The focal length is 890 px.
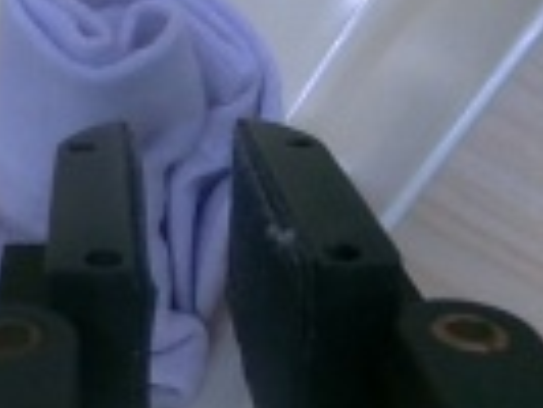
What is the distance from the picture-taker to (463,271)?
8.57 inches

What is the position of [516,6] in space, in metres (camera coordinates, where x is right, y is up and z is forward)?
(0.035, 0.029, 0.138)

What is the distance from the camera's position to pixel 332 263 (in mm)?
76

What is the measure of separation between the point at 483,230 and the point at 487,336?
0.481 feet

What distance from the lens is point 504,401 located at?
0.065 meters

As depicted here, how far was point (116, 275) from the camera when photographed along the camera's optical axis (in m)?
0.074

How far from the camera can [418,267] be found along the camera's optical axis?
0.710ft

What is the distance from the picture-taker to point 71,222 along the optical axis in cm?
8.0

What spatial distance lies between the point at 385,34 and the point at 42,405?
15.1 cm

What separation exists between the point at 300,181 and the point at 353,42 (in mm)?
117

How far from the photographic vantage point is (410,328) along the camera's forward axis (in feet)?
0.241

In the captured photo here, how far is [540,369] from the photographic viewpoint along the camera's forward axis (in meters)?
0.069

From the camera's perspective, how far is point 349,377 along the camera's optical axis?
3.12 inches

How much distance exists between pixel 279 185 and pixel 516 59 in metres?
0.055

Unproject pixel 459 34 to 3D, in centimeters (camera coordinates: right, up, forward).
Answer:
(3.0, 2.9, 15.4)

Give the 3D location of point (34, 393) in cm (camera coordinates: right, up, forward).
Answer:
(-1.7, -1.3, 6.1)
